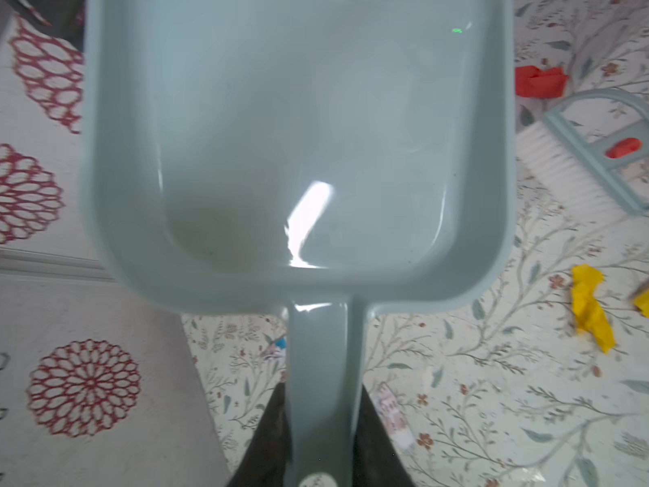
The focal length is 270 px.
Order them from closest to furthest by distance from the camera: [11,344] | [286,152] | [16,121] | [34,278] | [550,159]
[286,152] → [550,159] → [16,121] → [11,344] → [34,278]

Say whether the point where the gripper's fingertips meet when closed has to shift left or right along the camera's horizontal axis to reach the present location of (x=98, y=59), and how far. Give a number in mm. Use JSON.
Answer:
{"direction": "left", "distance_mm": 55}

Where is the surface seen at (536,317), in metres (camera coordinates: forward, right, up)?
(0.332, 0.252, -0.083)

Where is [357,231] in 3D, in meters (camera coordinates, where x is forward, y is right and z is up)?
(0.103, 0.012, 0.004)

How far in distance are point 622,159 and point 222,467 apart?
762 mm

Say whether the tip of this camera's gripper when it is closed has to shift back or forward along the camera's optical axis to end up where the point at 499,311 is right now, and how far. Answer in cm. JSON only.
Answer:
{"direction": "forward", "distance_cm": 25.6}

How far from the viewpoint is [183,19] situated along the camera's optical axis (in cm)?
8.7

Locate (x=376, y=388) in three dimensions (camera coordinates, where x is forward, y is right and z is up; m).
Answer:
(0.405, 0.075, -0.200)

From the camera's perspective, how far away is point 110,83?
7.2 centimetres

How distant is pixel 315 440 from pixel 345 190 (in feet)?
0.242

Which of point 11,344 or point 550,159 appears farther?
point 11,344

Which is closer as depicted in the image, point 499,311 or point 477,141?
point 477,141

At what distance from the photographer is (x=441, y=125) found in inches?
4.13

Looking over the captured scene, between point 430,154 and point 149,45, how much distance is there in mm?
102

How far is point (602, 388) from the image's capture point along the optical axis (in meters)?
0.296

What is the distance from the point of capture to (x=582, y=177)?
0.334m

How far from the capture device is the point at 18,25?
33.5cm

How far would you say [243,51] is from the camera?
3.61 inches

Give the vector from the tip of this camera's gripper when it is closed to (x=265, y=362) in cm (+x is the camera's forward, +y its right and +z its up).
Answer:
(41.5, -10.7, -15.7)

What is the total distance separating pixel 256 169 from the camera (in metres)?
0.094

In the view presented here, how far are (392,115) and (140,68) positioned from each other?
85 mm

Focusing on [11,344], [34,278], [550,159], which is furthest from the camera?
[34,278]

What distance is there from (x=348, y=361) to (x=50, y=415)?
60.9 centimetres

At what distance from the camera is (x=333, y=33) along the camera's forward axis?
0.319ft

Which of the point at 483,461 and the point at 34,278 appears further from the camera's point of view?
the point at 34,278

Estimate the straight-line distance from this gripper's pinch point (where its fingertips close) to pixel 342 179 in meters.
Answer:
0.073

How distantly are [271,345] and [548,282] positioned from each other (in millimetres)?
428
